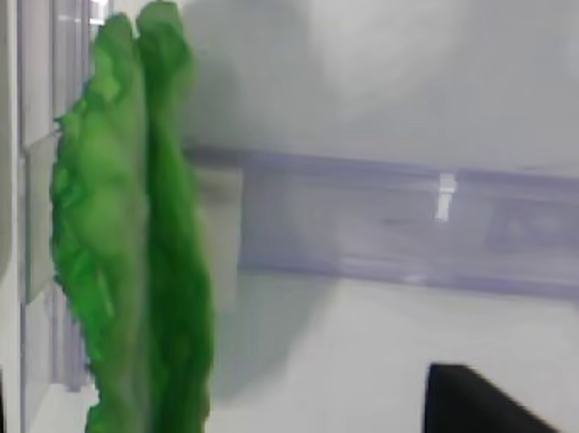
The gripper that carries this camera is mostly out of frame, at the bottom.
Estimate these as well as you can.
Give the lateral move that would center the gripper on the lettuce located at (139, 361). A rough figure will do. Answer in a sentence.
The lateral move that lines the hand up with the lettuce located at (139, 361) is 1 centimeter left.
